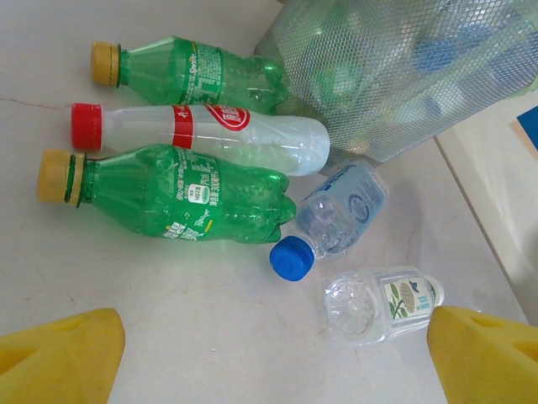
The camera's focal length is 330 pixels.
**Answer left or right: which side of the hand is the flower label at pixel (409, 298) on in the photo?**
right

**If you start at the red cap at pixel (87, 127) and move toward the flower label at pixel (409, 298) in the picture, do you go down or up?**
down

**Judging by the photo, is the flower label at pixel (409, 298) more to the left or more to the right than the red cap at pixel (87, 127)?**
right

